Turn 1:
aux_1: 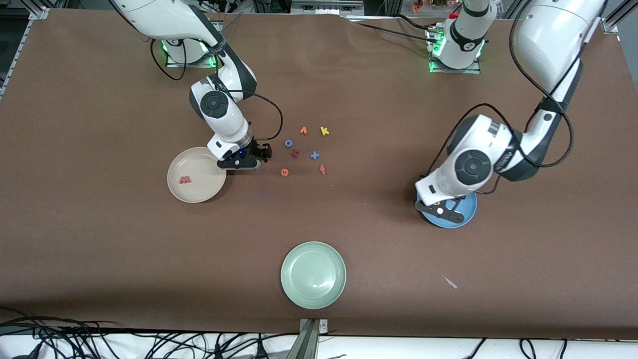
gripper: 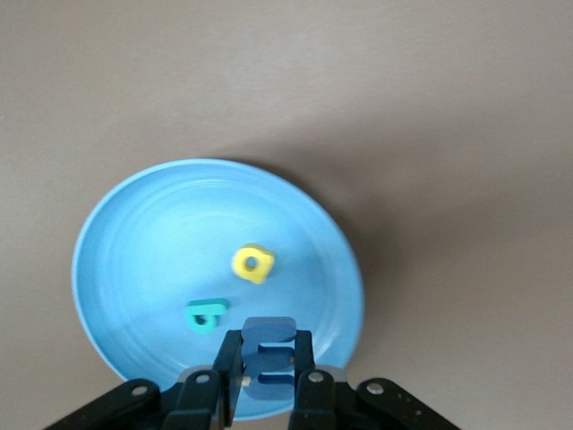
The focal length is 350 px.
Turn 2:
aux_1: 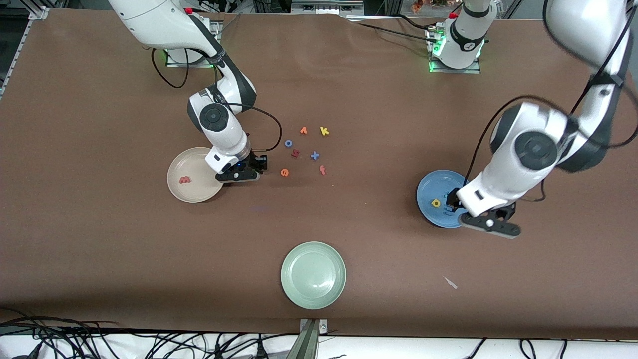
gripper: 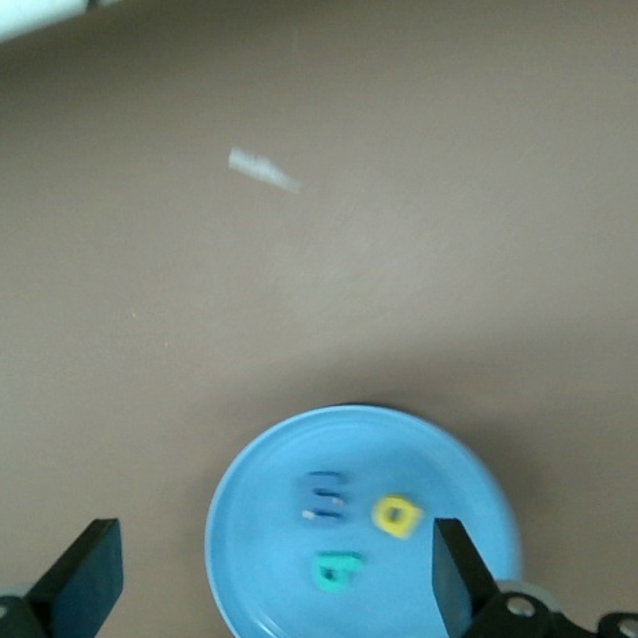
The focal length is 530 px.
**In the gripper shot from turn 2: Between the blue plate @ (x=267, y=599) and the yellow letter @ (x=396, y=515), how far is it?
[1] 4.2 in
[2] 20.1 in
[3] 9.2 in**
1

